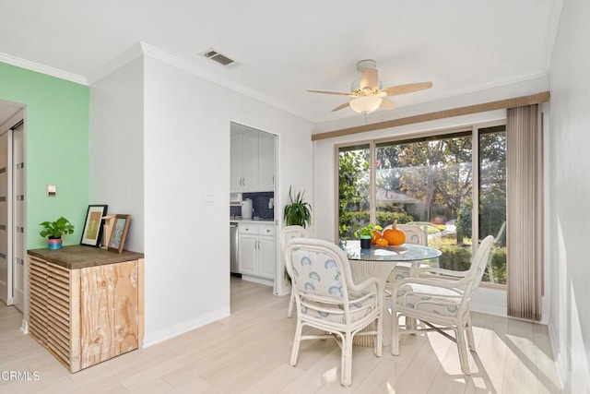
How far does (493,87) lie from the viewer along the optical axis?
3.41 metres

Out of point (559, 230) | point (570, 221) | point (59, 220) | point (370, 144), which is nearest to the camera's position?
point (570, 221)

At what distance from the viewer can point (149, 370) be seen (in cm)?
225

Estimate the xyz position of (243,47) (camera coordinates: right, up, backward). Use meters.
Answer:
(-0.44, 1.28, -2.65)

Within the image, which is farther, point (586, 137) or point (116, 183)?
point (116, 183)

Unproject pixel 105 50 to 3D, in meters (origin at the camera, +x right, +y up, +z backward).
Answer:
(-1.64, 1.27, -2.68)

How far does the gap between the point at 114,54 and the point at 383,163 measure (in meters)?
3.36

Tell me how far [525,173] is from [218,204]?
3.16 meters

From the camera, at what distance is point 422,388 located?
2.01m

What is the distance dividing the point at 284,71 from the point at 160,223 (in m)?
1.89

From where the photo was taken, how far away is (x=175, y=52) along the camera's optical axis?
2730 mm

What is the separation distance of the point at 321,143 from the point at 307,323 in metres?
3.15

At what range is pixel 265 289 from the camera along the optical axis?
14.3 ft

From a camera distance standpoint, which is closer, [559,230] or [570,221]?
[570,221]

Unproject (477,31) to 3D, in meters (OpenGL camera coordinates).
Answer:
(1.41, 1.27, -2.39)

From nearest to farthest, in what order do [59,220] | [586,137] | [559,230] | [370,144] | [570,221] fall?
[586,137] → [570,221] → [559,230] → [59,220] → [370,144]

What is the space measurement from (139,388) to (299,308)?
1.16 m

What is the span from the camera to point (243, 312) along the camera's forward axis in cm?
342

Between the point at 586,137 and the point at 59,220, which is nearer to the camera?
the point at 586,137

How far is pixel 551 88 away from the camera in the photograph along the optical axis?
279cm

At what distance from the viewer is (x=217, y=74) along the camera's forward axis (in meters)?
3.19

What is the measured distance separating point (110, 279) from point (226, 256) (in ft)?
3.78

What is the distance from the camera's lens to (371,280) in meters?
2.24
